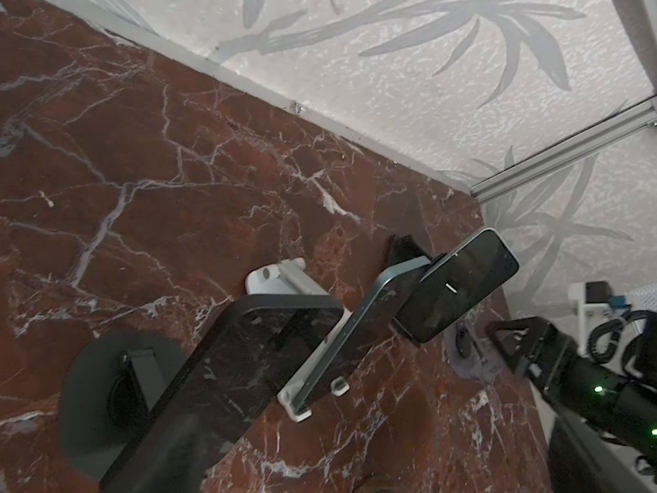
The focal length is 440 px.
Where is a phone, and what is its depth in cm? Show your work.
Location: (482, 264)
Edge pixels: (399, 327), (505, 245)
Span in pixels = sqrt((505 - 399)**2 + (327 - 245)**2) = 134 px
Actual span ~ 14.8 cm
Depth = focal length * actual span / span in pixels = 440 * 14.8 / 134 = 48.6 cm
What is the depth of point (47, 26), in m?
0.342
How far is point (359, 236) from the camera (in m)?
0.543
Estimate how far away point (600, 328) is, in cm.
49.2
